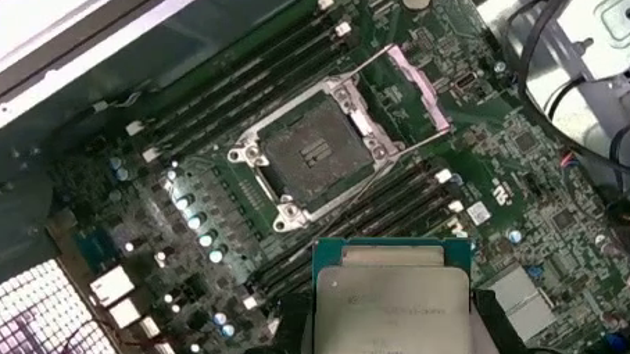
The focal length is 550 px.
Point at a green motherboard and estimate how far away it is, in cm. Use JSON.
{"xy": [364, 114], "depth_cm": 36.2}
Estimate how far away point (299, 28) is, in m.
0.368
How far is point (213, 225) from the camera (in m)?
0.366
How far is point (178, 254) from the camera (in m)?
0.366
